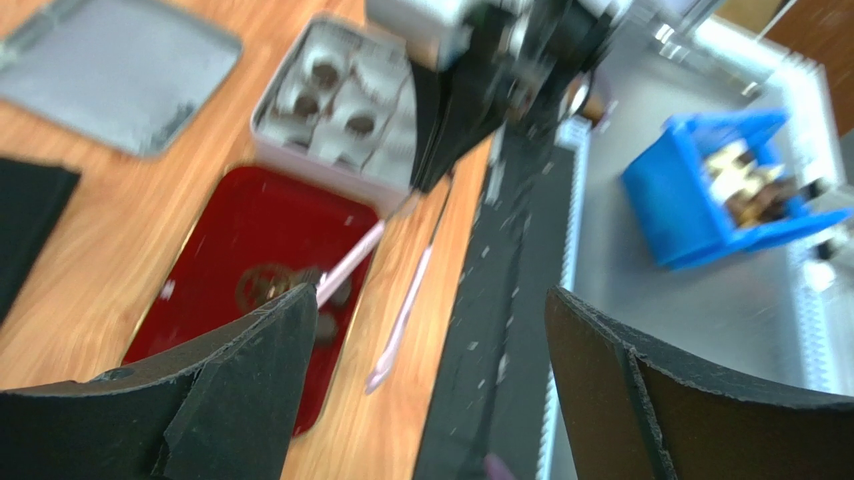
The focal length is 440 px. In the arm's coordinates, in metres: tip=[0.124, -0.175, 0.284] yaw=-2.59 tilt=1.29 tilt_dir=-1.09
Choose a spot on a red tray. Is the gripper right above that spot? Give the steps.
Red tray: at (274, 221)
Spot straight below the gripper: (358, 379)
Error right in the image ≈ -0.096 m
Error up in the image ≈ 0.148 m
Image right, in the arm's axes = (cos(yaw), sin(yaw)) = (cos(-2.59), sin(-2.59)) = (-0.852, -0.524)
Image up, in the arm's axes = (-sin(yaw), cos(yaw)) = (0.524, -0.852)
Move = error right · image right + error up · image up = -0.096 · (-0.852, -0.524) + 0.148 · (0.524, -0.852) = (0.159, -0.076) m
New position = tip + move = (0.124, -0.175) + (0.159, -0.076) = (0.283, -0.251) m
Distance to move = √(0.159² + (-0.076)²) = 0.176 m
Lined up (within 0.02 m)? 0.176 ≥ 0.02, so no
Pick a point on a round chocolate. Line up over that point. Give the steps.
Round chocolate: at (324, 74)
Spot straight below the gripper: (358, 379)
Error right in the image ≈ -0.067 m
Error up in the image ≈ 0.325 m
Image right, in the arm's axes = (cos(yaw), sin(yaw)) = (cos(-2.59), sin(-2.59)) = (-0.852, -0.524)
Image up, in the arm's axes = (-sin(yaw), cos(yaw)) = (0.524, -0.852)
Move = error right · image right + error up · image up = -0.067 · (-0.852, -0.524) + 0.325 · (0.524, -0.852) = (0.227, -0.242) m
New position = tip + move = (0.124, -0.175) + (0.227, -0.242) = (0.351, -0.417) m
Distance to move = √(0.227² + (-0.242)²) = 0.332 m
Lined up to begin with (within 0.02 m)? 0.332 ≥ 0.02, so no
